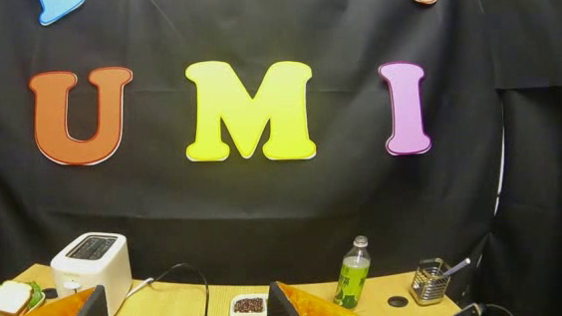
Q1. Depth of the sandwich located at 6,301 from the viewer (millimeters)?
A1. about 414 millimeters

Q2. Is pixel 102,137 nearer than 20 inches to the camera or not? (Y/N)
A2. N

